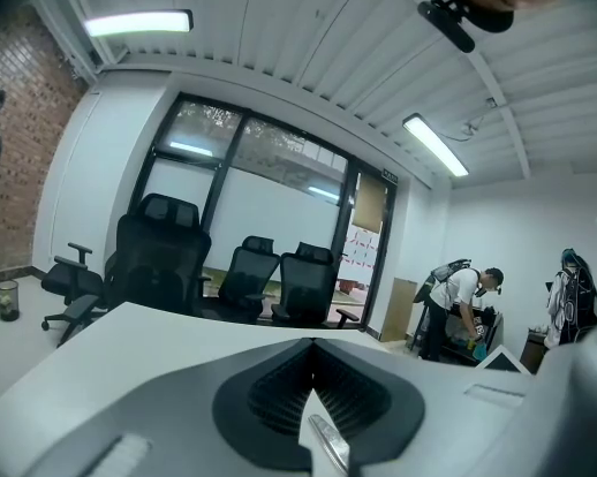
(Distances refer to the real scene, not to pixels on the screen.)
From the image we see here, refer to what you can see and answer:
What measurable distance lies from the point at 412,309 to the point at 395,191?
2.045m

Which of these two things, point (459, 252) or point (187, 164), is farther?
point (459, 252)

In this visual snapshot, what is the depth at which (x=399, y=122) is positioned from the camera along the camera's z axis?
1.854m

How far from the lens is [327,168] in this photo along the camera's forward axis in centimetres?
243.8

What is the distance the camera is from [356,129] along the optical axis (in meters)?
2.072

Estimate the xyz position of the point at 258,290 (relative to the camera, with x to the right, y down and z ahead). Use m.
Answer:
(-0.372, 0.481, 1.548)

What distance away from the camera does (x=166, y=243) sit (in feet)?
2.684

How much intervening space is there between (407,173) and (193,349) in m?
3.270

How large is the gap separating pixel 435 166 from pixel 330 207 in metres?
1.995

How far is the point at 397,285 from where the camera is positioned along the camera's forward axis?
2.338 m

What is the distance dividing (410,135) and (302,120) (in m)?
1.505

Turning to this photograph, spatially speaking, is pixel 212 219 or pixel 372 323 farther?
pixel 372 323

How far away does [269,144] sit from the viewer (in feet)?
7.103

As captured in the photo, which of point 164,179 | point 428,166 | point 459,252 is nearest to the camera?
point 164,179

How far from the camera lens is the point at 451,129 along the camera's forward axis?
1.543 meters

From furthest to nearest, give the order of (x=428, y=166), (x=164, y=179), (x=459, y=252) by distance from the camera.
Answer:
(x=428, y=166) > (x=459, y=252) > (x=164, y=179)

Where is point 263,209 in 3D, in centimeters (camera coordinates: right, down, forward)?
(-43.6, -36.7, 214.0)

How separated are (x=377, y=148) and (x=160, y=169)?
9.218ft

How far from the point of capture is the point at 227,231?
1.996m

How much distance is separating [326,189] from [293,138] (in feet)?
2.800

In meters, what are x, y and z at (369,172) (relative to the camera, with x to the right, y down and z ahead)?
(1.133, -1.093, 2.614)

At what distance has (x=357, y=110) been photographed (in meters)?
1.916

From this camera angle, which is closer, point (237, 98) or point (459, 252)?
point (237, 98)
